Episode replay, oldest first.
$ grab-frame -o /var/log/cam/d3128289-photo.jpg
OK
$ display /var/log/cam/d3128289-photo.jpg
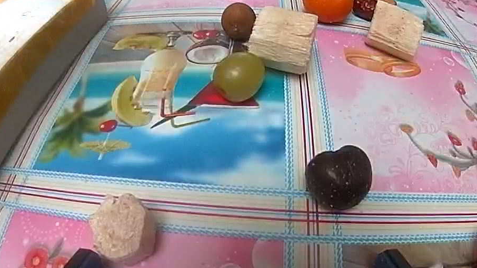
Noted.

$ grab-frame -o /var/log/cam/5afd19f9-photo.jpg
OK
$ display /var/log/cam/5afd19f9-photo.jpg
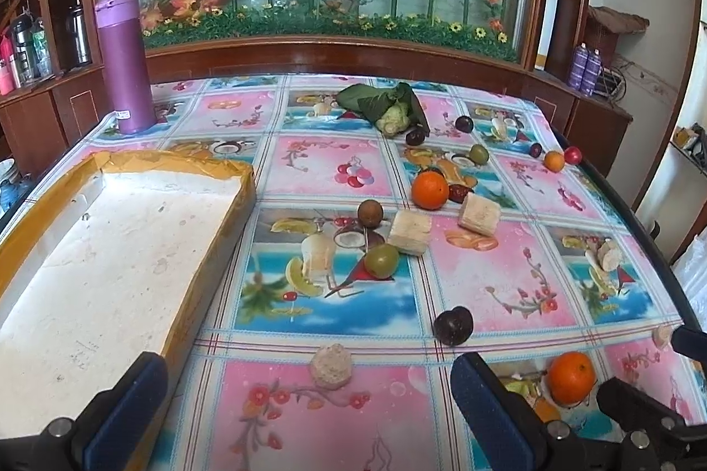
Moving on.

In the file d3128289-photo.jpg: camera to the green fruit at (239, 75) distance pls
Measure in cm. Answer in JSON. {"answer_cm": 14.9}
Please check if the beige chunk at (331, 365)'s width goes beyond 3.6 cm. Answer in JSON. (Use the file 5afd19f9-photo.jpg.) {"answer": false}
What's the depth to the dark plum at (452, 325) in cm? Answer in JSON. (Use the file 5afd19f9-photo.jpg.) {"answer_cm": 19.6}
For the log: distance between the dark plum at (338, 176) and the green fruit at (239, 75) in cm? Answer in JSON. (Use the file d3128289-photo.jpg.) {"answer_cm": 6.8}
